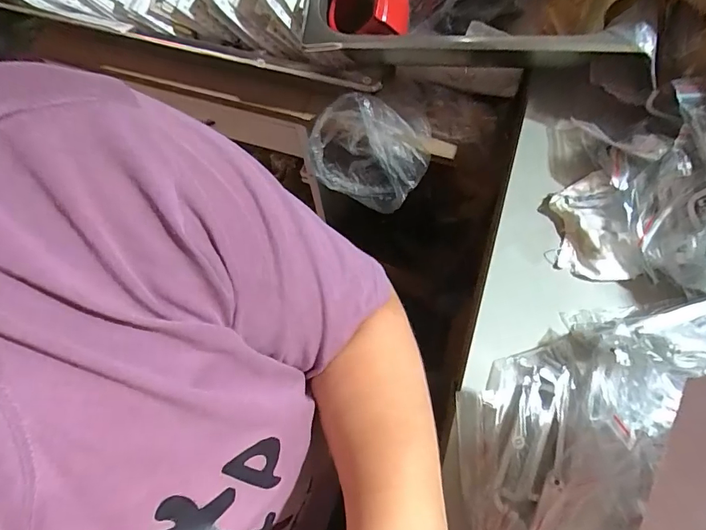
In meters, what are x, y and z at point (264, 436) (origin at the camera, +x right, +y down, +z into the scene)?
(-0.046, 0.090, 0.229)

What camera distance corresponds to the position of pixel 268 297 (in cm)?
22.9

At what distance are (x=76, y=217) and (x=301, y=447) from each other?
185 millimetres

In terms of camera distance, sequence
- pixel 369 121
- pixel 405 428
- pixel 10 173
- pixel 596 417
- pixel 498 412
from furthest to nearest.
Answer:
pixel 369 121 → pixel 498 412 → pixel 596 417 → pixel 405 428 → pixel 10 173

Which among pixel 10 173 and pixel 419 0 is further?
pixel 419 0

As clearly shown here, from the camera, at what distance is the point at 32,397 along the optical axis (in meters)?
0.150

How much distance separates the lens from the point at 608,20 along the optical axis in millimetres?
381

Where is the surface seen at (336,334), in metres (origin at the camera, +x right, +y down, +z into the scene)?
(-0.011, 0.044, 0.278)

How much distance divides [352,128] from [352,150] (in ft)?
0.098

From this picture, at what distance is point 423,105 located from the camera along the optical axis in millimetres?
514

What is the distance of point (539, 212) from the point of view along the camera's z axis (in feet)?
1.372

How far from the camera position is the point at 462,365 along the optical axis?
0.368 meters

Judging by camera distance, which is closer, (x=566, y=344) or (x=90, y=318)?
(x=90, y=318)

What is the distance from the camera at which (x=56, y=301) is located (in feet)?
0.500

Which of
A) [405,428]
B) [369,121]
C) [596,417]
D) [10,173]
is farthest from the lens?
[369,121]

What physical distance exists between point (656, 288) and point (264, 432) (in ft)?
1.160

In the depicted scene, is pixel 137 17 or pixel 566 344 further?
pixel 137 17

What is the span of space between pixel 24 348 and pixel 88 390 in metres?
0.027

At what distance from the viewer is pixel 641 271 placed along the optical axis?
1.270 feet

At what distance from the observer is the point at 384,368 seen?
0.283 m

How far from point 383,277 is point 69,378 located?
20.9 cm

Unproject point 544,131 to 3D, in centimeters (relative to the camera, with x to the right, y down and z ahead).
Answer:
(19.5, -13.6, 44.5)

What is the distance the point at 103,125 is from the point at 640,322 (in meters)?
0.381
